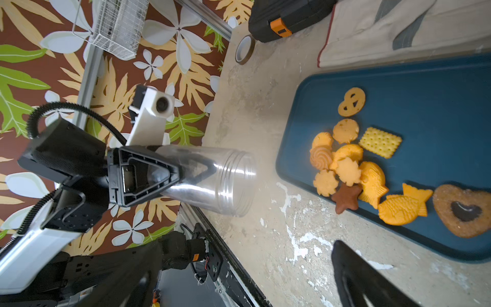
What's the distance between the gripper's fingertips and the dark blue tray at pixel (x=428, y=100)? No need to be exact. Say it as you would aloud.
Thirty-one centimetres
